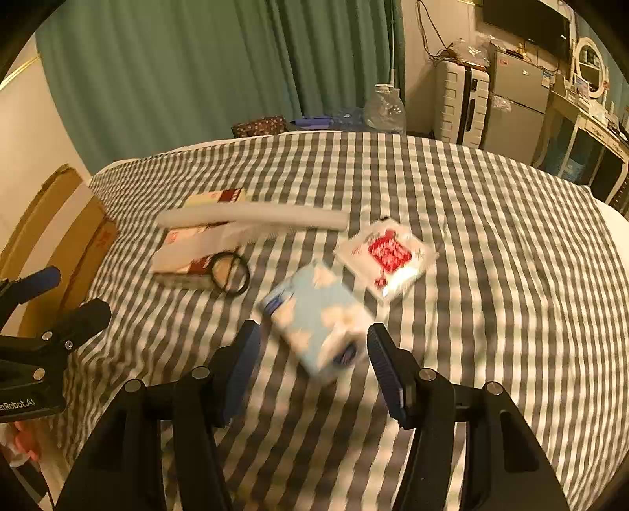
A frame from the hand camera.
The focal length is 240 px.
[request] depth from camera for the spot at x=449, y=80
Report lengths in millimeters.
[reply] 849 mm or so.
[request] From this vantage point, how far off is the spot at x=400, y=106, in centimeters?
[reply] The spot at x=400, y=106 sits about 104.3 cm away.
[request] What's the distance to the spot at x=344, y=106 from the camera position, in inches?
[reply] Maybe 61.9 in.
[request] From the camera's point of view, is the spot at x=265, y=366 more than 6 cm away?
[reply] Yes.
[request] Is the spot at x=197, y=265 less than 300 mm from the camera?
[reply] Yes.
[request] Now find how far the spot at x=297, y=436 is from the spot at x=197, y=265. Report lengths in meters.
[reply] 0.141 m
